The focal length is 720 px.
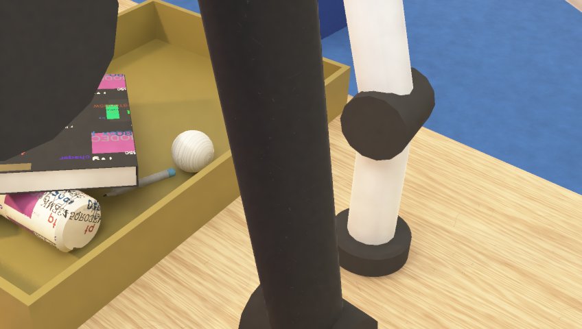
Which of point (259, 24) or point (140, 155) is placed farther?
point (140, 155)

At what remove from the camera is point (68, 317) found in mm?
730

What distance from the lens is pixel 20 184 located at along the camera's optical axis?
80.2 cm

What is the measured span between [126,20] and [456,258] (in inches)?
26.98

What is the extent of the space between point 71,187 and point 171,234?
0.126 metres

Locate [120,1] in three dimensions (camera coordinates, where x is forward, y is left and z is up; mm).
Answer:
(1419, 336, 323)

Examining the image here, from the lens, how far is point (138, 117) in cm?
107.6

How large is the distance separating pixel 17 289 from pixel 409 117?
16.30 inches

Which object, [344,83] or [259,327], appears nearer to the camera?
[259,327]

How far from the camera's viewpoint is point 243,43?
37.1 centimetres

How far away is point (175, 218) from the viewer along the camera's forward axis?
0.830 meters

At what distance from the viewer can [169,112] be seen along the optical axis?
1092mm

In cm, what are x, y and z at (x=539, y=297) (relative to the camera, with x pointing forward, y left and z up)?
(81.6, -28.2, -15.1)

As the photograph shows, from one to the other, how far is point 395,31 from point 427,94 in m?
0.091

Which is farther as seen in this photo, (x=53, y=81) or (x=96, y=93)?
(x=96, y=93)

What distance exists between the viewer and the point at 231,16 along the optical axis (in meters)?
0.361

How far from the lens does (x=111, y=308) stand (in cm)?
77.4
